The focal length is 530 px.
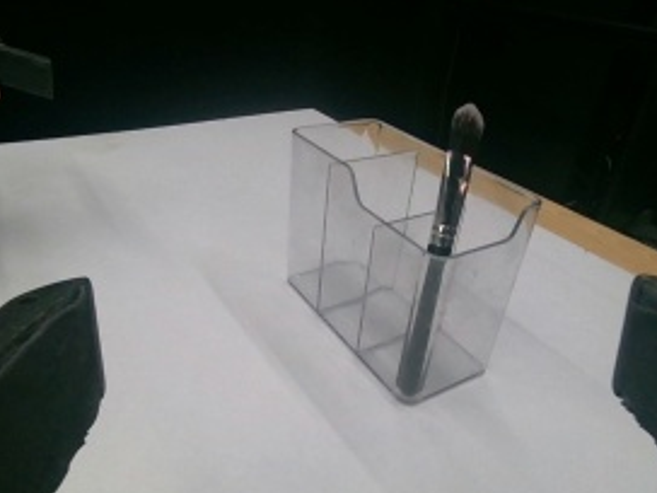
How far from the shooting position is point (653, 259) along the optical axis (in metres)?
0.456

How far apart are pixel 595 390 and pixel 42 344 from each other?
289 mm

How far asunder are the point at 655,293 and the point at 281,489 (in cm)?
17.9

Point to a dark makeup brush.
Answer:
(433, 252)

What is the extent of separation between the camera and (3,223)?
0.376 metres

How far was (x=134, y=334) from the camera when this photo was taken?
0.946ft

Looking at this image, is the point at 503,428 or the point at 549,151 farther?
the point at 549,151

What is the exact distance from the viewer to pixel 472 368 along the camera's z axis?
275mm

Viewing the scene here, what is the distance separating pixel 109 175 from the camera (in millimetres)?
469

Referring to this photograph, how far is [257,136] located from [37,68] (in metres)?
0.284

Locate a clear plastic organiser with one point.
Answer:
(402, 252)

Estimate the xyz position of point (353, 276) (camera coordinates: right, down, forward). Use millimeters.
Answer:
(13, 16, 273)

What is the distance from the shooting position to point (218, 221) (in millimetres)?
413

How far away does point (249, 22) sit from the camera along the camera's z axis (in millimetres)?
853

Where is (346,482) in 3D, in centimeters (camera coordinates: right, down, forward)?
(0.8, 10.0, 22.1)

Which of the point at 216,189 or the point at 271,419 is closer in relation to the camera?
the point at 271,419

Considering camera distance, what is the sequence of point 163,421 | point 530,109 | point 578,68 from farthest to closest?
point 530,109 > point 578,68 > point 163,421

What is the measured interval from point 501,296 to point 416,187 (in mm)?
84

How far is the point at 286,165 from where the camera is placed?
524 mm
